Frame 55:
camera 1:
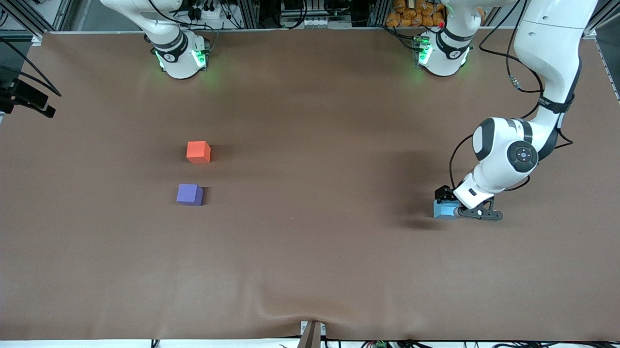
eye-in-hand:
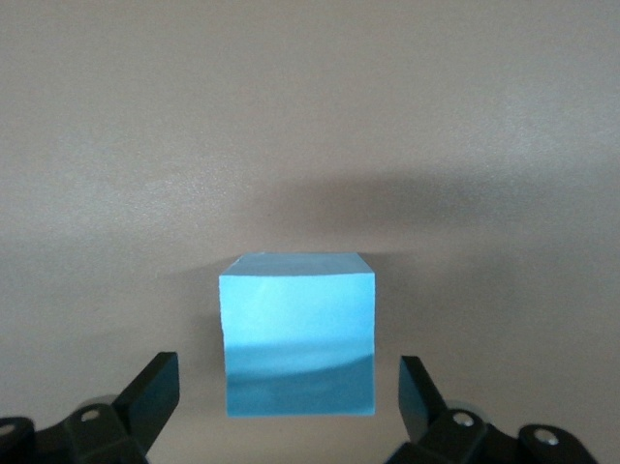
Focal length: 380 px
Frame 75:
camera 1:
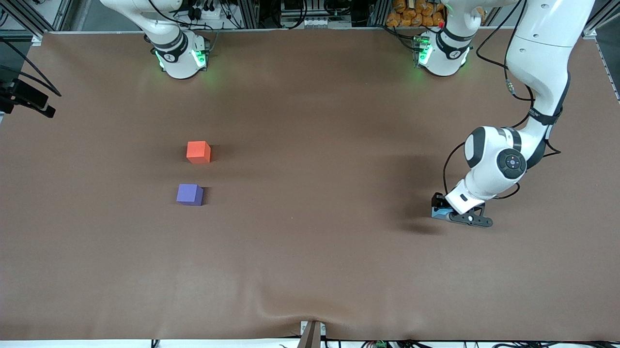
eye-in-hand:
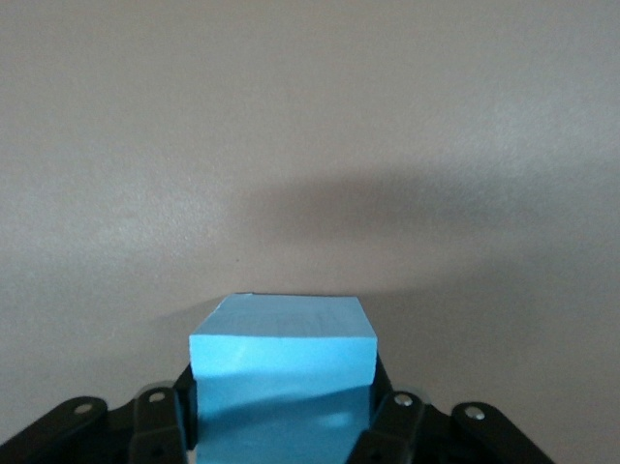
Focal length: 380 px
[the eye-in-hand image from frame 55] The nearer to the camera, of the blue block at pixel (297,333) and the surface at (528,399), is the blue block at pixel (297,333).
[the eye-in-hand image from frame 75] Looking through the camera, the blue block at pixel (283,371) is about five inches away.
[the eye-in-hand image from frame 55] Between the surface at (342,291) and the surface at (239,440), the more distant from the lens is the surface at (239,440).
